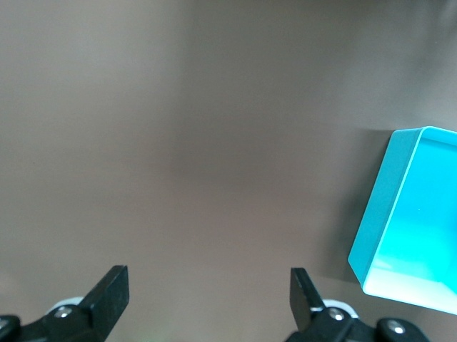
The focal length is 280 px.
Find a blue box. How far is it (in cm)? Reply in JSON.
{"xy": [403, 252], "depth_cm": 60.3}
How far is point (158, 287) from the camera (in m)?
0.628
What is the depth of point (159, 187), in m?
0.578
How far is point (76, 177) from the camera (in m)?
0.577
